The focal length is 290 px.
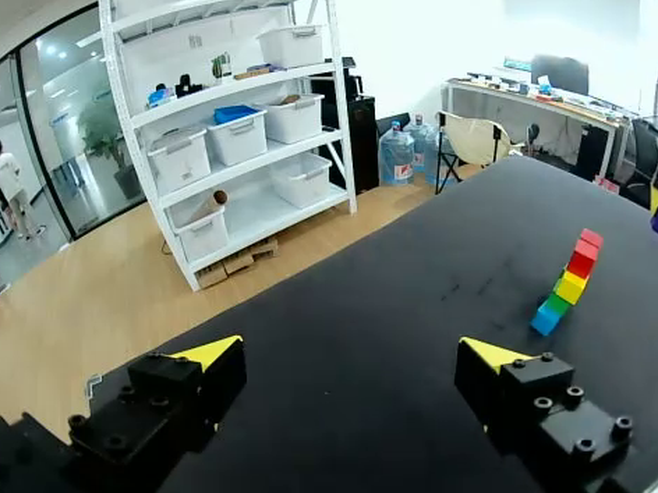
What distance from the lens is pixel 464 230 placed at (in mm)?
487

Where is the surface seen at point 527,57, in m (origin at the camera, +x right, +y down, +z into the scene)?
(2.199, -2.118, 2.215)

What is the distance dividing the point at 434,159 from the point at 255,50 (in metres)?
1.42

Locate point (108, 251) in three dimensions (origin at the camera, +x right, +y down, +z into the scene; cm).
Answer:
(-182.5, 6.1, 191.8)

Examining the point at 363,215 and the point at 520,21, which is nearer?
the point at 363,215

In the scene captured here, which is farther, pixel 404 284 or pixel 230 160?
pixel 230 160

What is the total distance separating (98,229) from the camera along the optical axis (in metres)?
2.26

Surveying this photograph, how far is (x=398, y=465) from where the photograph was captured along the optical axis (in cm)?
21.5

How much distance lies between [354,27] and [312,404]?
233.5 centimetres

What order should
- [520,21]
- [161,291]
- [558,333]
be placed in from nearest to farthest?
1. [558,333]
2. [161,291]
3. [520,21]

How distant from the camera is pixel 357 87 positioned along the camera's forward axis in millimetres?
1722

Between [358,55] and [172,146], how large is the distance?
61.43 inches

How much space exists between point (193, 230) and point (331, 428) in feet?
4.34

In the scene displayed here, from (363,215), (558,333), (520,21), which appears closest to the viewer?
(558,333)

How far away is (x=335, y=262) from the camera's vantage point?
18.30 inches

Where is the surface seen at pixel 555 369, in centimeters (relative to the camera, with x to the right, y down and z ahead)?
(6.4, 3.7, 6.0)

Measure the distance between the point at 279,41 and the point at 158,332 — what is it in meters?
1.56

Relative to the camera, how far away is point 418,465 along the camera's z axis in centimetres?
21.2

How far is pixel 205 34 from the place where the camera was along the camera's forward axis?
4.122 feet

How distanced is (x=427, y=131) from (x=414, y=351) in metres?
1.99

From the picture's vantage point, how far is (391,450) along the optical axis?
230 mm

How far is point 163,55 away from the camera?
3.915ft

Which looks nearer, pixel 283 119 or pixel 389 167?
pixel 283 119
